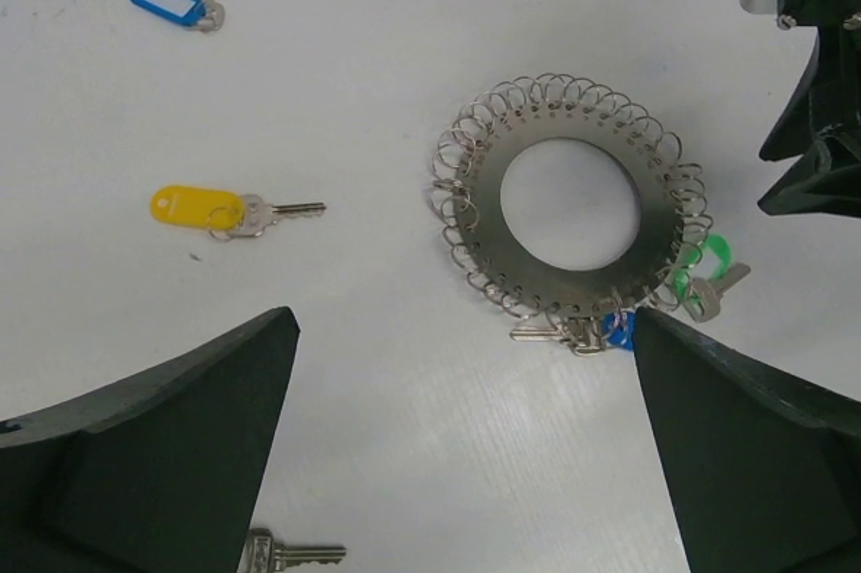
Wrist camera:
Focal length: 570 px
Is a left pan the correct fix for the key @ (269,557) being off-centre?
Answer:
yes
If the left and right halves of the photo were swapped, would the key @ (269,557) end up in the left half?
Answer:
no
